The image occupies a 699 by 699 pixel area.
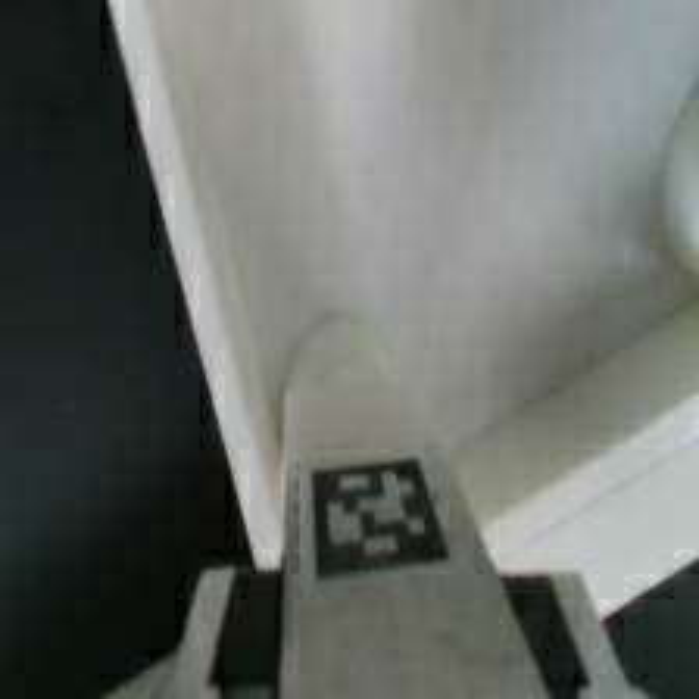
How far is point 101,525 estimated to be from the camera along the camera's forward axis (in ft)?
0.47

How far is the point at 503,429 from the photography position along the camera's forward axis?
147 mm

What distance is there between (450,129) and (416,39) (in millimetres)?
16

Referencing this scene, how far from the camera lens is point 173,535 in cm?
14.5

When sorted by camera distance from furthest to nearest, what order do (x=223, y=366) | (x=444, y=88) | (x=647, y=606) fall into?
(x=647, y=606), (x=444, y=88), (x=223, y=366)

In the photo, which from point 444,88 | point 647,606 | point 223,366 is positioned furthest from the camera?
point 647,606

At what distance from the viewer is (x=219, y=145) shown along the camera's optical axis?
12.7 cm

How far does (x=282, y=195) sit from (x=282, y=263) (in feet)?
0.03

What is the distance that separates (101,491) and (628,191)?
15.7 cm

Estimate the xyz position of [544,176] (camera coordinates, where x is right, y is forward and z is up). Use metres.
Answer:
(0.053, 0.137, 0.026)

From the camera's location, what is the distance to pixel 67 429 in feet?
0.45

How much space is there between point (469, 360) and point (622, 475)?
0.04 m

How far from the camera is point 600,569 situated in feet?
0.42

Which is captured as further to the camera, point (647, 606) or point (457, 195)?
point (647, 606)

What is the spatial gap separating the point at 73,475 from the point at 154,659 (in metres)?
0.04

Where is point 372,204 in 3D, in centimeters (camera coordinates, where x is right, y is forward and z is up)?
(0.5, 13.4, 2.1)

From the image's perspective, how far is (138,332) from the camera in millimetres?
134

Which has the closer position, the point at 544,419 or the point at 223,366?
the point at 223,366

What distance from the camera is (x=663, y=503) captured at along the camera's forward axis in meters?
0.13

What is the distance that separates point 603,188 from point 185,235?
112mm

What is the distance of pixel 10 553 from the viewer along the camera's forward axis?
0.464 feet

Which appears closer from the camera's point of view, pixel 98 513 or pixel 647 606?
pixel 98 513

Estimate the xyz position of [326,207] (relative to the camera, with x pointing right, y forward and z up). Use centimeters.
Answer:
(-0.8, 13.3, 2.1)
